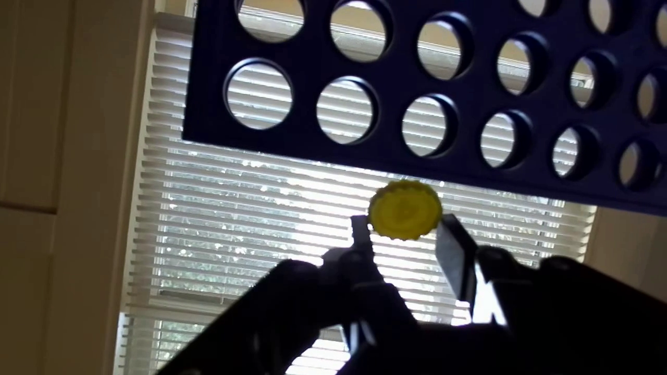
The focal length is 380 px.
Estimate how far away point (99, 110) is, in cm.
68.7
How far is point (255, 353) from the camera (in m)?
0.087
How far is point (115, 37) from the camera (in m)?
0.671
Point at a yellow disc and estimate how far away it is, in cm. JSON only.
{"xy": [406, 207], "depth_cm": 16.2}
